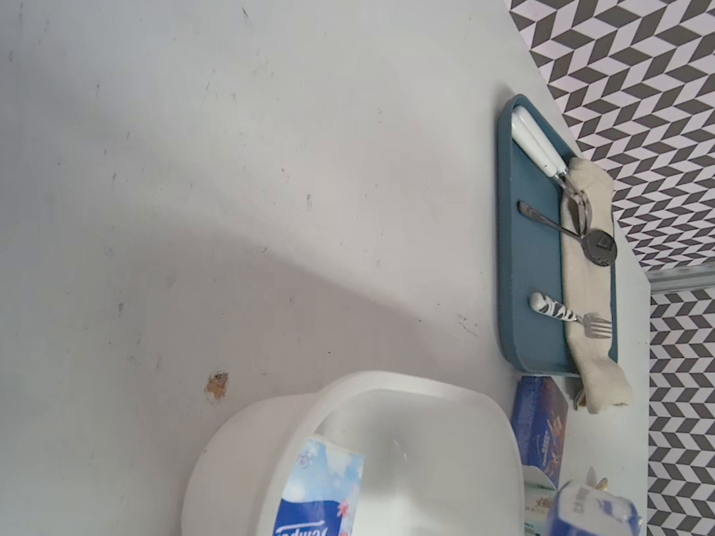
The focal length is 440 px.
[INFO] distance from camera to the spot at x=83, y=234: 0.14 metres
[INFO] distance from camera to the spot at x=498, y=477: 0.22 metres
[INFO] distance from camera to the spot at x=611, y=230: 0.53 metres
